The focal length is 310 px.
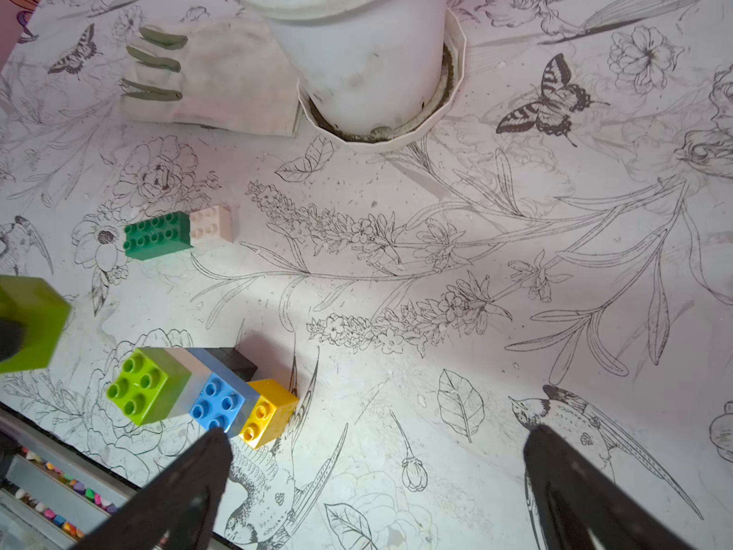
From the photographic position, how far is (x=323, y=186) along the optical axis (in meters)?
0.30

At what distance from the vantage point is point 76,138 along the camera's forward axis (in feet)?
1.32

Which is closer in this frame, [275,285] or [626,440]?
[626,440]

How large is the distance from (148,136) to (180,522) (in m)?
0.42

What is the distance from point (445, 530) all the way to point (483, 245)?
201 mm

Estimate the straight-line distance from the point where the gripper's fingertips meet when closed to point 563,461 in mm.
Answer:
50

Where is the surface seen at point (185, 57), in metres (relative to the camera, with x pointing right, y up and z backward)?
(-0.214, 0.242, -0.371)

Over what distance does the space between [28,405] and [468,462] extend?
0.43 meters

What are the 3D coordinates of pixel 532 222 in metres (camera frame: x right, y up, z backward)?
(0.138, 0.040, -0.252)

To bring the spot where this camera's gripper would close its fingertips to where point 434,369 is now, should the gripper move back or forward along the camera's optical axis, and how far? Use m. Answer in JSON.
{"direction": "forward", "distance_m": 0.151}

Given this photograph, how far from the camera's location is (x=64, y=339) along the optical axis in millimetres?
338

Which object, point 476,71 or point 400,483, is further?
point 476,71

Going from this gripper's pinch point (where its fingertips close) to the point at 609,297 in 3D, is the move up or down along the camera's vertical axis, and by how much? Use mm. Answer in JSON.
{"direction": "up", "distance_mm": 33}

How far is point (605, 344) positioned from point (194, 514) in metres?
0.26

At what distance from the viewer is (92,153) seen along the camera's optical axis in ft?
1.28

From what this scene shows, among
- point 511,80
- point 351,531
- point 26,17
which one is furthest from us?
point 26,17

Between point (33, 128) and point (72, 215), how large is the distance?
16.2 centimetres

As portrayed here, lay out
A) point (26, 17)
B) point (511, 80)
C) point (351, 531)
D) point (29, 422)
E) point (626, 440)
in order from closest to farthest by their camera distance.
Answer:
1. point (626, 440)
2. point (351, 531)
3. point (511, 80)
4. point (29, 422)
5. point (26, 17)

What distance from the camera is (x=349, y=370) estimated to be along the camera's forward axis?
0.26 meters

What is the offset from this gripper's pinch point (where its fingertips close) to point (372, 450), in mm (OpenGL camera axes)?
(1, -79, -149)

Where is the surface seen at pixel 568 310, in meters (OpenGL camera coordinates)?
(0.155, -0.025, -0.233)

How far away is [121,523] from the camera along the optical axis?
0.07 metres

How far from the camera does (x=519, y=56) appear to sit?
285mm

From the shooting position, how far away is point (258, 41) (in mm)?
350

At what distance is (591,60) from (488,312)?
234 millimetres

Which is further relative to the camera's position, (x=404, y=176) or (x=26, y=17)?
(x=26, y=17)

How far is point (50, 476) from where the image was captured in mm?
306
